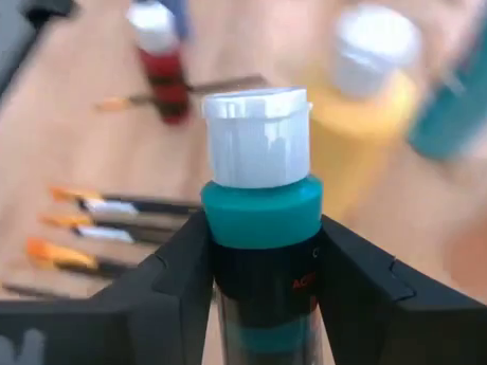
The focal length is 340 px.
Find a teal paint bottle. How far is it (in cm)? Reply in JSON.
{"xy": [262, 196], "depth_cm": 8.3}
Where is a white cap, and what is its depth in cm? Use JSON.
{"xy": [256, 117], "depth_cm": 7.8}
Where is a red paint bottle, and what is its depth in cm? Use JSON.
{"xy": [150, 17], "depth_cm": 23.1}
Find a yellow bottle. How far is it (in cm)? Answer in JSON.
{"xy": [362, 99], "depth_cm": 13.9}
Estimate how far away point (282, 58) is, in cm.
34.7
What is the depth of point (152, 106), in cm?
32.3
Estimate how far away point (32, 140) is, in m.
0.309
